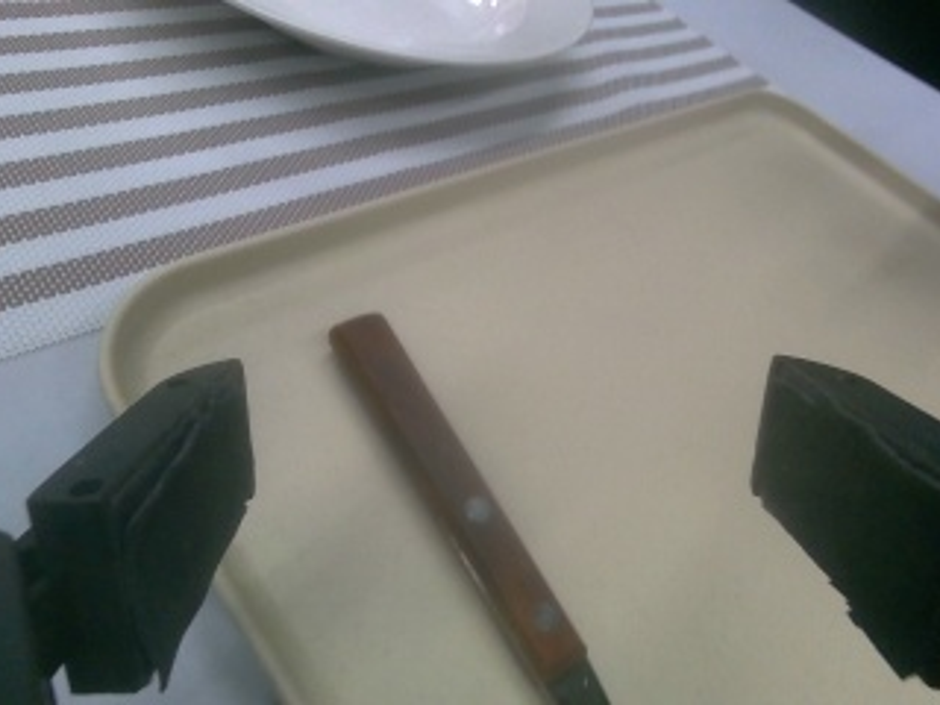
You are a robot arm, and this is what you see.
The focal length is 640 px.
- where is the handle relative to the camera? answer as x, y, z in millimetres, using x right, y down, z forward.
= (4, 33, 151)
